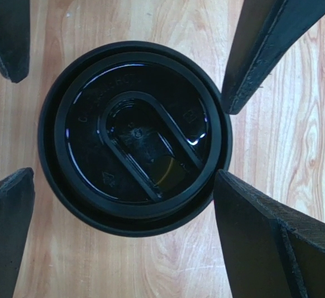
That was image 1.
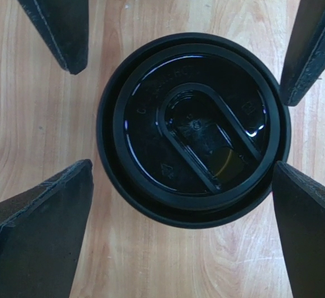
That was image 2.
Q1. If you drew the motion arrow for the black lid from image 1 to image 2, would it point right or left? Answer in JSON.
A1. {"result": "right"}

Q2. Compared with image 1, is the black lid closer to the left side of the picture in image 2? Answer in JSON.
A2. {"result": "no"}

